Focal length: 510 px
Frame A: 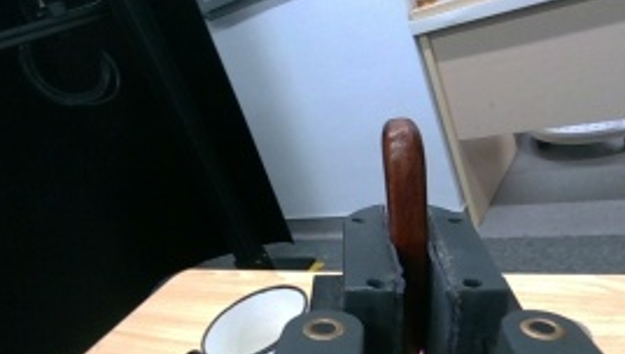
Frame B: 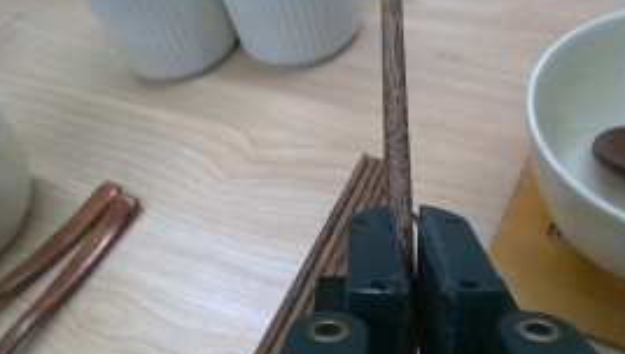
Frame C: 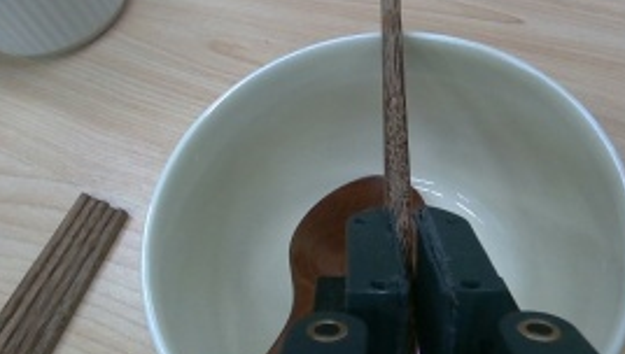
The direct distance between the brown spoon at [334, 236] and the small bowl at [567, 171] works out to 0.07 meters.
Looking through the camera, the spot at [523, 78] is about 0.14 meters away.
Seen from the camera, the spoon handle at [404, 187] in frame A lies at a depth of 0.09 meters.
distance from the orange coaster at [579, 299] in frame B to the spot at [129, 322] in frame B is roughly 0.20 meters
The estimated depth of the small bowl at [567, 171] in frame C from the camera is 0.13 meters.
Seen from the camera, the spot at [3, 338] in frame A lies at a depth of 1.33 meters.
